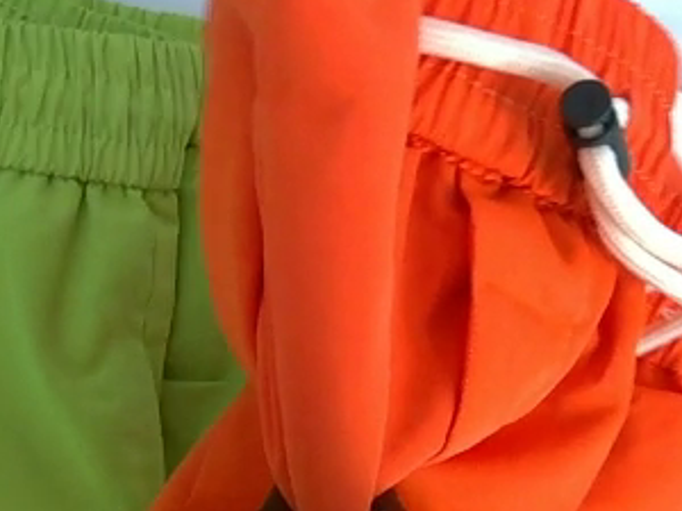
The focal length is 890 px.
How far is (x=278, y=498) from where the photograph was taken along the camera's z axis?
107mm

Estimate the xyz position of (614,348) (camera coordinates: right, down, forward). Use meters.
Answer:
(0.058, 0.020, 0.185)

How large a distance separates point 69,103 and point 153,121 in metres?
0.027

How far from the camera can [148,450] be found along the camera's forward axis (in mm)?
274

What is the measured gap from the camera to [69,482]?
0.262 metres

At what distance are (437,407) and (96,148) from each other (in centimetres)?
17.4

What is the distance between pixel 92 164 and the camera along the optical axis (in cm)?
28.0

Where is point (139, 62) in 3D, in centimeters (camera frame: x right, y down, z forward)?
(-6.5, -6.2, 29.0)

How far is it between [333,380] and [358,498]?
0.048ft

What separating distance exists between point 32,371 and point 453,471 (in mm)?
158

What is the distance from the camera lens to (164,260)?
0.292m

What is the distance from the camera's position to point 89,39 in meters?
0.284

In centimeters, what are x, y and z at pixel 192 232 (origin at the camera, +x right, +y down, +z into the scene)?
(-5.0, -0.7, 29.8)

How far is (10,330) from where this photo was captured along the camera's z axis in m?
0.266

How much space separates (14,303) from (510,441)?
0.168 m

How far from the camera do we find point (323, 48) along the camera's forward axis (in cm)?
12.5

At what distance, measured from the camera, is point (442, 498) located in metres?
0.153
